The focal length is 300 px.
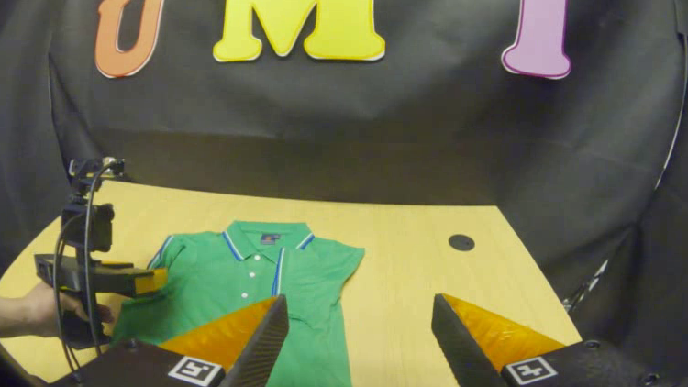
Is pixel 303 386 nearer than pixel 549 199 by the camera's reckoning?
Yes

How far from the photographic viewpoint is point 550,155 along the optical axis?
0.52m

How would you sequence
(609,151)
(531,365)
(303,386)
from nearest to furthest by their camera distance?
(531,365), (303,386), (609,151)

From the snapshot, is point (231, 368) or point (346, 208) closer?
point (231, 368)

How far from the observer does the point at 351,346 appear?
1.126 feet

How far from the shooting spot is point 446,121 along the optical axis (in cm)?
51.2

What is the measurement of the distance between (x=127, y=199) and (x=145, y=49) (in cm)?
43.2

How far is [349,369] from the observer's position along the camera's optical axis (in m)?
0.31

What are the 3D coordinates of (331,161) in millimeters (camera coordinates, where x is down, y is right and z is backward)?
(-73, -26, -597)

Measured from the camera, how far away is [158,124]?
577 mm

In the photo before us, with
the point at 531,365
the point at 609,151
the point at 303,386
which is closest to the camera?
the point at 531,365

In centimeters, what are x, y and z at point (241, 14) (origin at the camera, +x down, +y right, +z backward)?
(-38.8, -20.7, -44.3)

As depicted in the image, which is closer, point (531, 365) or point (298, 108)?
point (531, 365)

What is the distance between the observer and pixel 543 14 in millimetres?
338

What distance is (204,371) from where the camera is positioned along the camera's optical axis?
0.07 metres

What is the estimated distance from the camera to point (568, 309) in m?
0.83

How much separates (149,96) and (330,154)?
46.8 cm

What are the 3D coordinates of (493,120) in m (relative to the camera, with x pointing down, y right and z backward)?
(-0.157, 0.291, -0.500)

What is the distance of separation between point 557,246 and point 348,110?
25.38 inches

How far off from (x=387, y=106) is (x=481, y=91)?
179mm

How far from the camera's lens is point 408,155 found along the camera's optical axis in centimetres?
57.3

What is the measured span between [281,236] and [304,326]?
0.752ft

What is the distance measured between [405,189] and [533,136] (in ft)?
1.03
